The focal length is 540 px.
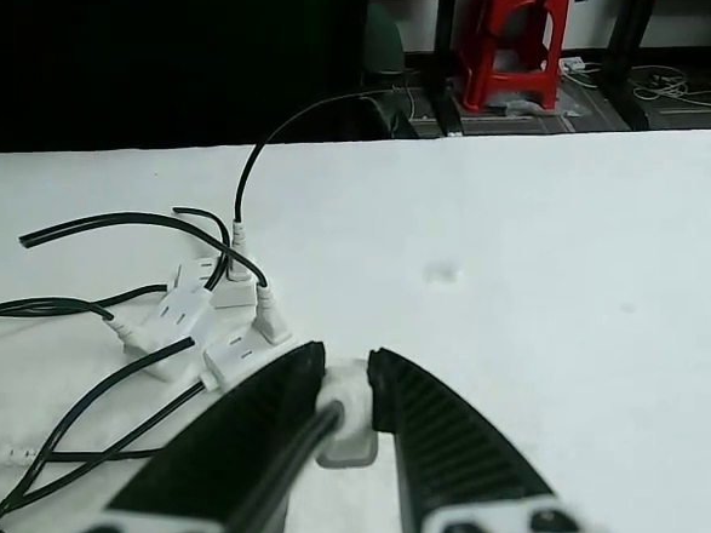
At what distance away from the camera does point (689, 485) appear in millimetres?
263

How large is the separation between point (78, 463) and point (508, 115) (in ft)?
5.419

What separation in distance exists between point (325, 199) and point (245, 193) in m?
0.063

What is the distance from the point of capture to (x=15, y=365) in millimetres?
322

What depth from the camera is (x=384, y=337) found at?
13.03 inches

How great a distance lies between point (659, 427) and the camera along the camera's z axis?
28.5cm

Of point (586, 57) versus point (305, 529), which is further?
point (586, 57)

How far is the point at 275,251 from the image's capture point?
38.6 centimetres

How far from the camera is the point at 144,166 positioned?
0.460 metres

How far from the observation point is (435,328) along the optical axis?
1.099ft

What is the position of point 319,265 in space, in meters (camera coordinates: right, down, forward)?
(-0.025, 0.000, 0.375)

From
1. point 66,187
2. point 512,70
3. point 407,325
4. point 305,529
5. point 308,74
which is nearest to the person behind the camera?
point 305,529

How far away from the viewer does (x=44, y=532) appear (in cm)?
25.5

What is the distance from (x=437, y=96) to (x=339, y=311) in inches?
62.95

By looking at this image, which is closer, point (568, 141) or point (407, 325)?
point (407, 325)

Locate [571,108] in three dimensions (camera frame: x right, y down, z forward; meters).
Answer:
(0.681, -0.499, 1.718)

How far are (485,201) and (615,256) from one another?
10.3cm

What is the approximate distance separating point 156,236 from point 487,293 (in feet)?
0.775

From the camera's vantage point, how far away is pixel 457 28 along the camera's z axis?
1.724m

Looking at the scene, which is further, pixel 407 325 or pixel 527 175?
pixel 527 175

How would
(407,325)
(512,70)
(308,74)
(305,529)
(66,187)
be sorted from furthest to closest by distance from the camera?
(512,70), (308,74), (66,187), (407,325), (305,529)

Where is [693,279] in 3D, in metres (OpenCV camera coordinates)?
(0.228, 0.009, 0.362)

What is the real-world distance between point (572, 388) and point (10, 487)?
0.969 feet
